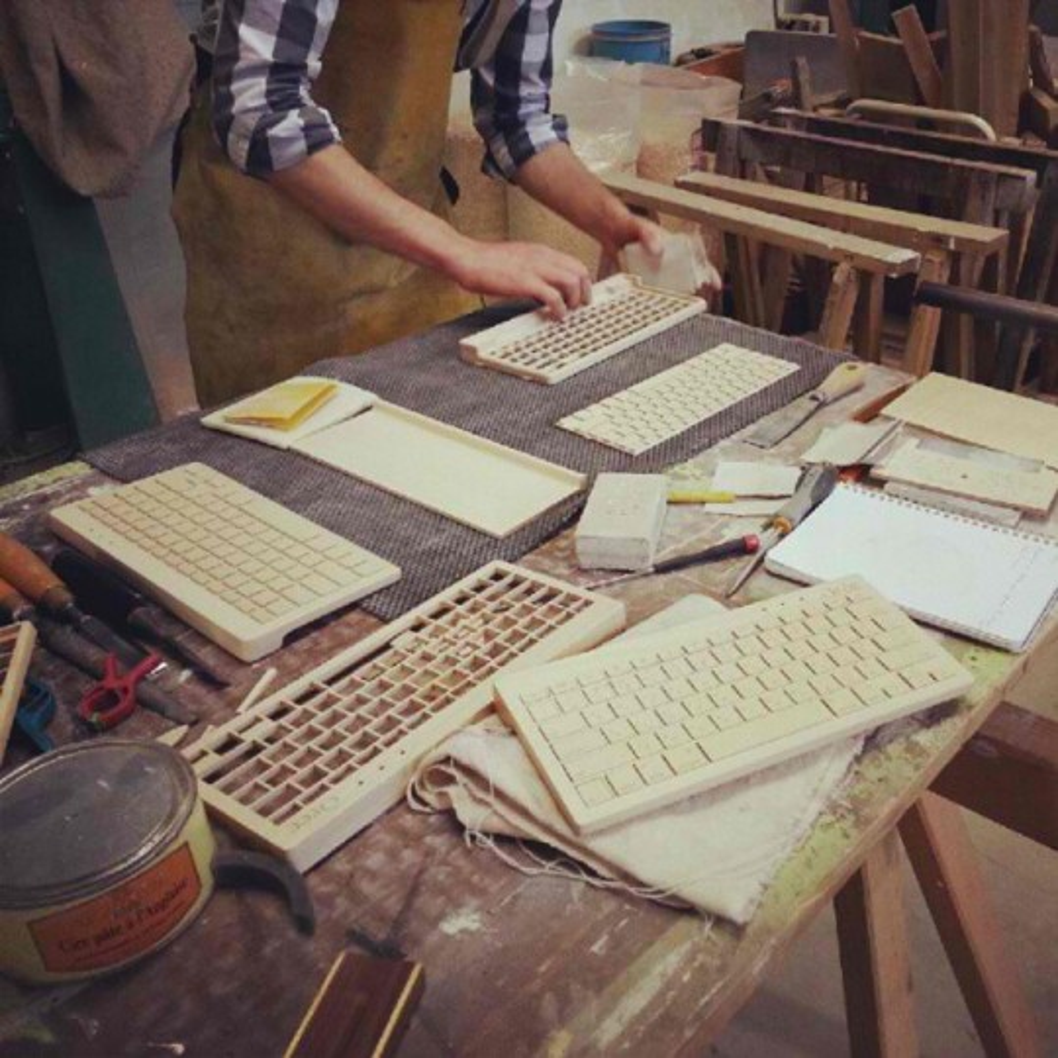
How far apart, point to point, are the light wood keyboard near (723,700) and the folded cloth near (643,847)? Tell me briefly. About 0.13 meters.
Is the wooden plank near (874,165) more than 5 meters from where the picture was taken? No.
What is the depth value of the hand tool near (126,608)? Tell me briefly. Roughly 1.24 meters from the viewpoint.
